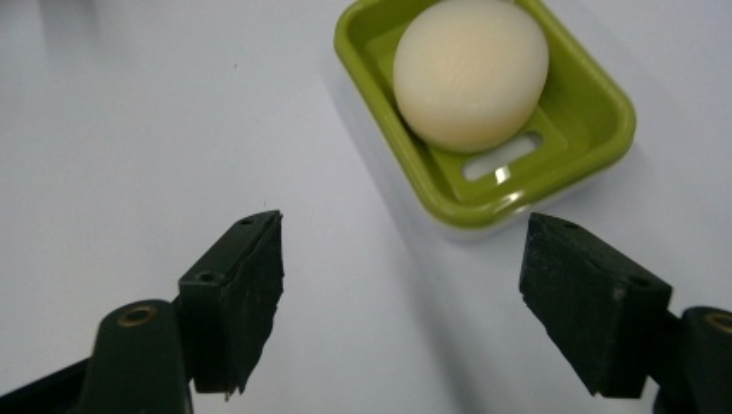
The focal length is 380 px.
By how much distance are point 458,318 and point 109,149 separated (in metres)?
0.224

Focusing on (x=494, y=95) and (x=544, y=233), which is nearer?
(x=544, y=233)

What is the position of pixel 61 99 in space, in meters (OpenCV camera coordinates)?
(-0.204, -0.072, 0.249)

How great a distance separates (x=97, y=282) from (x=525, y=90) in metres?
0.230

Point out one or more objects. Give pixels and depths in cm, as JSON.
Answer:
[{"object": "soap", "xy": [470, 73], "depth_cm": 14.8}]

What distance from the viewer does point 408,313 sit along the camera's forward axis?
0.555 feet

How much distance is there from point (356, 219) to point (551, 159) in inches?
3.75

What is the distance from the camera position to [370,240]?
183 mm

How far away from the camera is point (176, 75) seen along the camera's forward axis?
0.240 metres

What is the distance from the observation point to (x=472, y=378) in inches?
6.16

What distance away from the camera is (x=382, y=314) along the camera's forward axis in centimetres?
17.1

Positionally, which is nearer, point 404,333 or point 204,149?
point 404,333

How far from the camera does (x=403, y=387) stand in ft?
0.523

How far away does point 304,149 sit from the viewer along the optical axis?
206 millimetres

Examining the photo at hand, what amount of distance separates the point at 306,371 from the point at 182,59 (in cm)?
20.8

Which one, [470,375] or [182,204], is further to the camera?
[182,204]

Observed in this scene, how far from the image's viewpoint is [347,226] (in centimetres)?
18.7

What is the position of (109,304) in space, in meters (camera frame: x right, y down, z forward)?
(-0.133, 0.051, 0.194)
